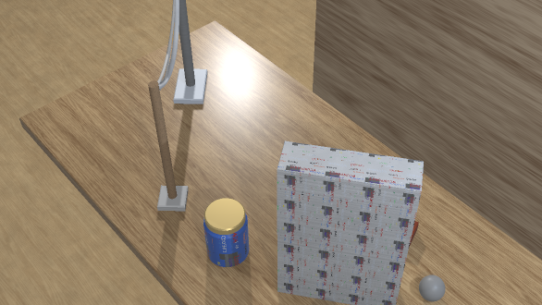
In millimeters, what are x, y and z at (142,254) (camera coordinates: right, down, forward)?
(-223, 178, 1221)

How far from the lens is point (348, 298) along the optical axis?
1.137 meters

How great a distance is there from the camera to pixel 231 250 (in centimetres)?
116.1

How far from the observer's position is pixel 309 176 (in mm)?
936

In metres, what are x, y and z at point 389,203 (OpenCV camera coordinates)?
(0.162, 0.070, 0.942)

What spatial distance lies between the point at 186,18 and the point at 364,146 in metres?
0.439

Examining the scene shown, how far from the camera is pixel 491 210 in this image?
1.800 meters

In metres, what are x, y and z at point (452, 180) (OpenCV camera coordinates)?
(0.491, 0.076, 1.863)

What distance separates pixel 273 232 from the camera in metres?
1.249

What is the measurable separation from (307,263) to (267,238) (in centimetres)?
16.6

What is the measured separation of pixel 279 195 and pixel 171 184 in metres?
0.337

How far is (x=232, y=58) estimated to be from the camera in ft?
5.192

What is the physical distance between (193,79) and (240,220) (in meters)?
0.458

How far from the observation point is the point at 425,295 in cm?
112.8

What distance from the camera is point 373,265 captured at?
1055 mm

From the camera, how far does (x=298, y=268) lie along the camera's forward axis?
3.617ft

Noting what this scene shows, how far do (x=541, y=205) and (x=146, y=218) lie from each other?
0.952m
